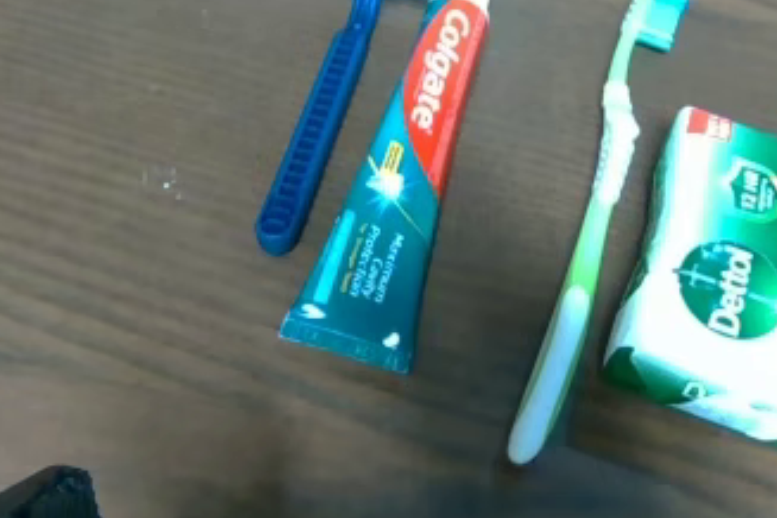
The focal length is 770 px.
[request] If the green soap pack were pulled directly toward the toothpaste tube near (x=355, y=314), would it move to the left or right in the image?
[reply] left
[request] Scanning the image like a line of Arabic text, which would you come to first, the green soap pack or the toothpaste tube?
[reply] the green soap pack
